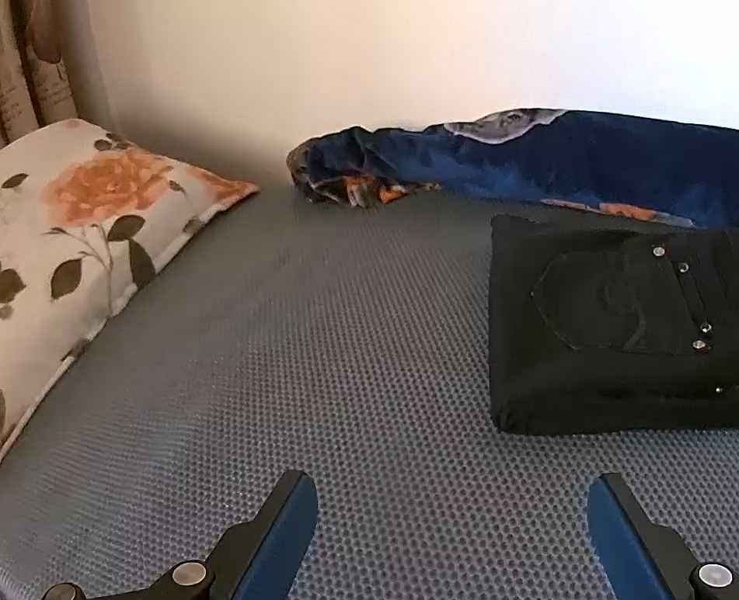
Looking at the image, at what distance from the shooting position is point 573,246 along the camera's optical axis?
0.386m

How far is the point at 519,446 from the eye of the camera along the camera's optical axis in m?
0.284

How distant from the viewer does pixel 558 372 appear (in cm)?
29.1

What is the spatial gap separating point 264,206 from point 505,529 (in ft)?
1.707

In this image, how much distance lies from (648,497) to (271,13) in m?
0.715

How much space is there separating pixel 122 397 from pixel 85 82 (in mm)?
762

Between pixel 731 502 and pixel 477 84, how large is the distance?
529 mm

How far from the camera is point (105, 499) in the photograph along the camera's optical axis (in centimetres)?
29.7

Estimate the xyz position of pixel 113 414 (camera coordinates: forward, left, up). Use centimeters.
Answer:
(36.6, 22.6, -9.1)

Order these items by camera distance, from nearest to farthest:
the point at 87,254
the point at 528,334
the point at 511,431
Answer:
the point at 511,431
the point at 528,334
the point at 87,254

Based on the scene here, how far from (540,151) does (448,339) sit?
0.246 metres

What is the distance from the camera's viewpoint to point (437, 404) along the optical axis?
0.324 meters

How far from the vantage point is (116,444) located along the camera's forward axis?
1.113 ft

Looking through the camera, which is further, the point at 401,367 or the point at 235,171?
the point at 235,171

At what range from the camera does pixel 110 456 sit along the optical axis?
0.330 metres

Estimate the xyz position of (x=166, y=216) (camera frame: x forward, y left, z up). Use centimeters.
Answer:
(55.4, 25.4, 10.6)

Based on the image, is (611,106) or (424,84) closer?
(611,106)

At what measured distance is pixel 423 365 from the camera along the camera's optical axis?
1.167 ft

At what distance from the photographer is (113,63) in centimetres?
73.9

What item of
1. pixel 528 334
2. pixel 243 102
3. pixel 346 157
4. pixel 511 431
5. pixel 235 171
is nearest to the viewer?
pixel 511 431

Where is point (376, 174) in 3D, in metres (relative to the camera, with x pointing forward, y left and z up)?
(0.573, -0.006, 0.154)

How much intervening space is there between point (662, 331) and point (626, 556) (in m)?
0.283

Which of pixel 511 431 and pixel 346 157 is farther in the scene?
pixel 346 157
